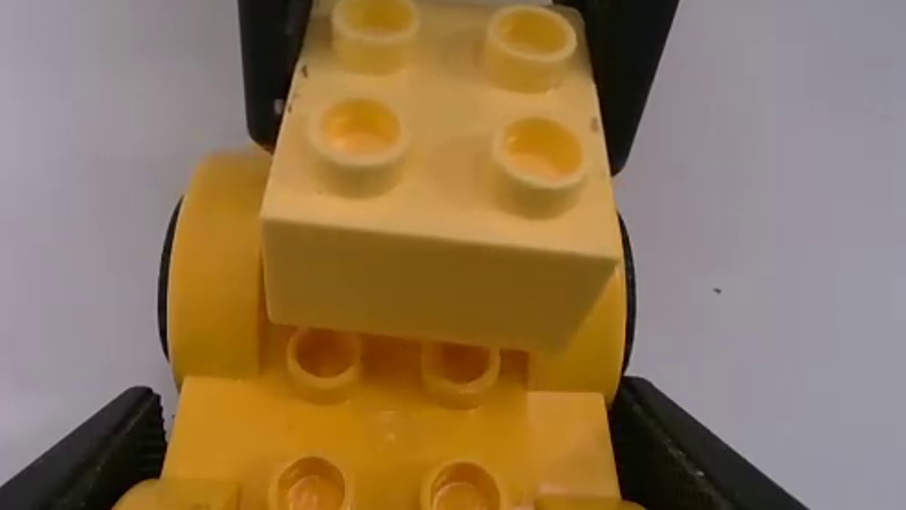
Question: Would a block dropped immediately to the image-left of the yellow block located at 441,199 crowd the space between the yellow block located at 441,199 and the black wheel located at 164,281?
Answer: yes

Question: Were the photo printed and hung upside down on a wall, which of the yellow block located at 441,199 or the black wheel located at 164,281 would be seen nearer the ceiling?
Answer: the black wheel

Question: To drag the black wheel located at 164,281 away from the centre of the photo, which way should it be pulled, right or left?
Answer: left

